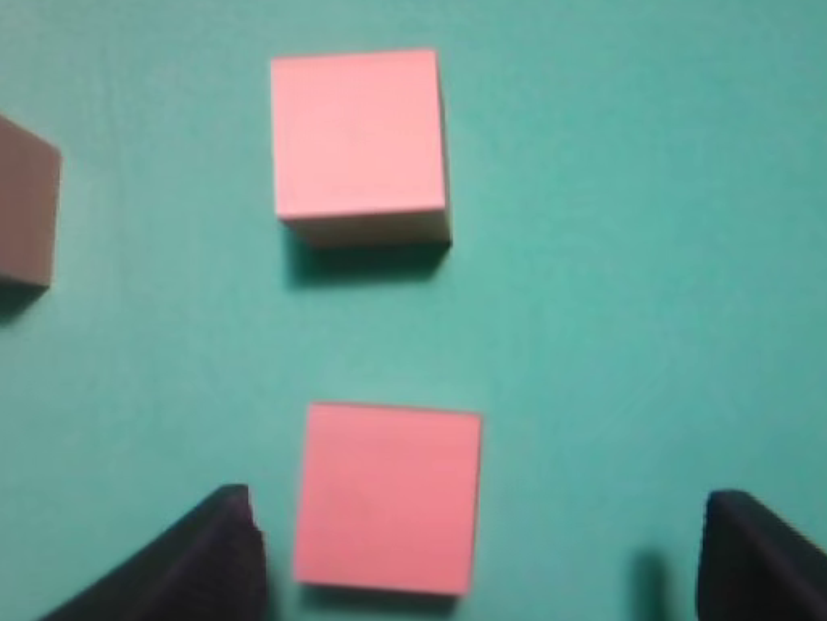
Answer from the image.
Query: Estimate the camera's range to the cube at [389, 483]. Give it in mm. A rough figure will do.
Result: Approximately 133 mm
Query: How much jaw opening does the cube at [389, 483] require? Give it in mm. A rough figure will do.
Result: Approximately 29 mm
